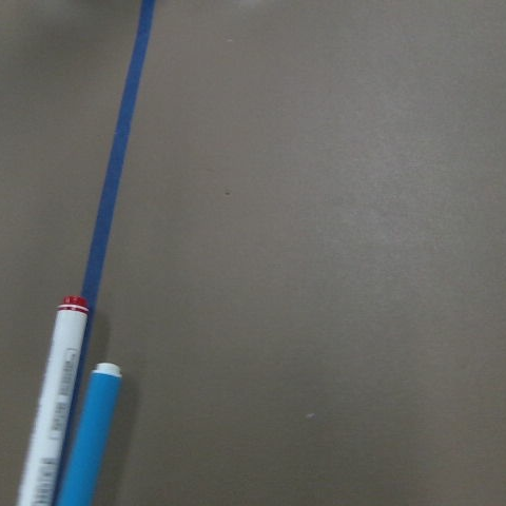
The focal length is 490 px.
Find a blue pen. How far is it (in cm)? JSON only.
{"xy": [82, 471], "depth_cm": 23.1}
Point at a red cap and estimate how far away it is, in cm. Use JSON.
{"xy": [73, 299], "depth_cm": 26.7}
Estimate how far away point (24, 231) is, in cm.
30.1
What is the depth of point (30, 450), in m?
0.240
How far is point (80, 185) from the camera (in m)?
0.311
